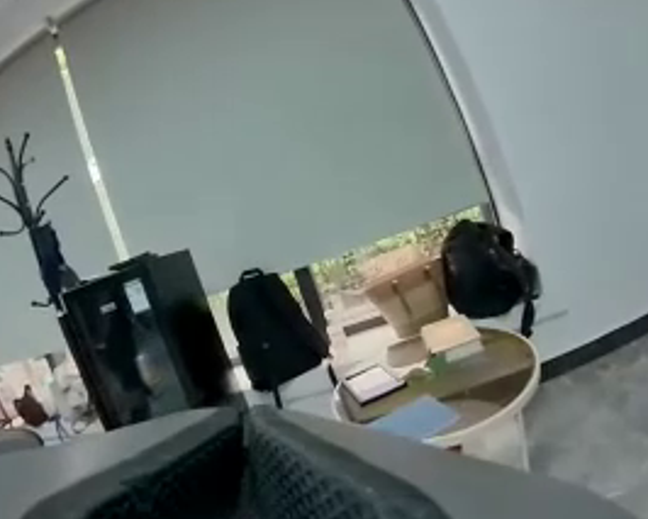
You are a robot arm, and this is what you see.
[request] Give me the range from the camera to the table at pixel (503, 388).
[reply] I'd say 96.6 centimetres.
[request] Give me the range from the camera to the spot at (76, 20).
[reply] I'd say 158.8 centimetres.
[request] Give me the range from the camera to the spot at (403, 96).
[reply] I'd say 165.1 centimetres.
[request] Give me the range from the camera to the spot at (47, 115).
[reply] I'd say 169.0 centimetres.
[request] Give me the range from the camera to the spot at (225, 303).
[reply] I'd say 182.7 centimetres.
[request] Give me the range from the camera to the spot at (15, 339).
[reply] I'd say 190.7 centimetres.
